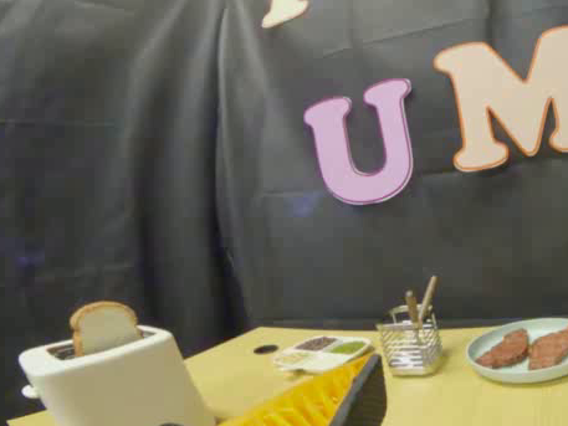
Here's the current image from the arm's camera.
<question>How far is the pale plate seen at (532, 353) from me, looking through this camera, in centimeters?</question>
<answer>Depth: 47.9 cm.</answer>
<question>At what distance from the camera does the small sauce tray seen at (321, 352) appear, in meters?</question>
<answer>Close to 0.769 m.</answer>
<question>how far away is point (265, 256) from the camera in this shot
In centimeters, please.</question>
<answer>Around 120.6 cm.</answer>
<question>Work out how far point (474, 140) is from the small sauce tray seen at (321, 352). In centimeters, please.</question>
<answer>Best guess: 60.9 cm.</answer>
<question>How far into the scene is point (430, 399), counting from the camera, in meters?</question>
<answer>It's about 0.487 m away.</answer>
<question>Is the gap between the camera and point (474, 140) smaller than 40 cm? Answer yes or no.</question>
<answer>no</answer>
